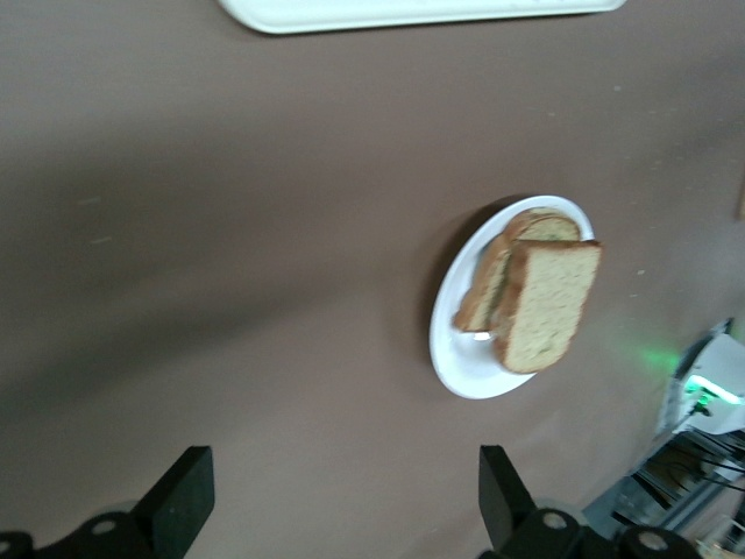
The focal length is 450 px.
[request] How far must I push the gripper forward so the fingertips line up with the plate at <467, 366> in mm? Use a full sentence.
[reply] Along the gripper's pointing direction, the plate at <467, 366> lies ahead of the fingertips by 311 mm.
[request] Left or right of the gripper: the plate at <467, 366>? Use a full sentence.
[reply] Compared with the jaws, the plate at <467, 366> is off to the right.
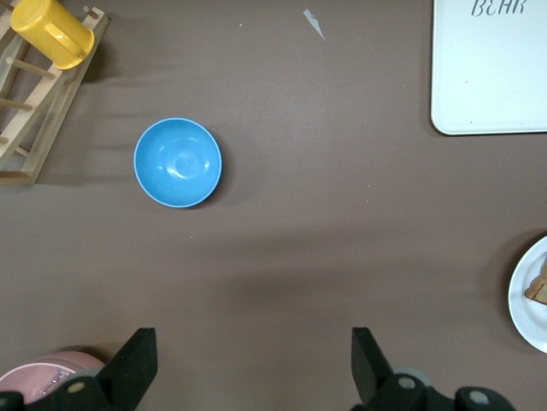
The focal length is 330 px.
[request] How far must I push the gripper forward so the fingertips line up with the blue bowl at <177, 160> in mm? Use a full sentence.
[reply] Along the gripper's pointing direction, the blue bowl at <177, 160> lies ahead of the fingertips by 382 mm.
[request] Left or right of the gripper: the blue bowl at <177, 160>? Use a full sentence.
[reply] Compared with the jaws, the blue bowl at <177, 160> is off to the left.
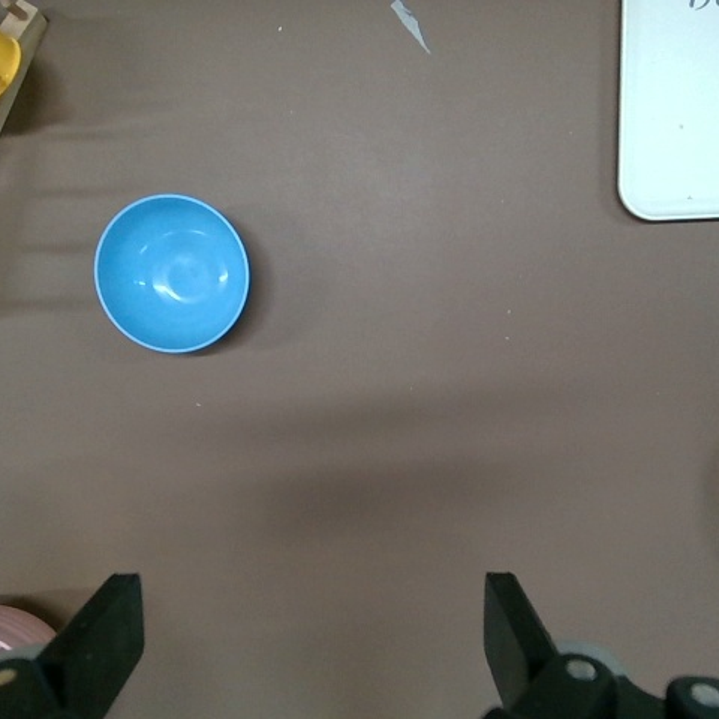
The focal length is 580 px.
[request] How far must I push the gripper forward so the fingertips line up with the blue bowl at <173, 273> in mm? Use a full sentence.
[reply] Along the gripper's pointing direction, the blue bowl at <173, 273> lies ahead of the fingertips by 381 mm.
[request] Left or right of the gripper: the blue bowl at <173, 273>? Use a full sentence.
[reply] Compared with the jaws, the blue bowl at <173, 273> is off to the left.
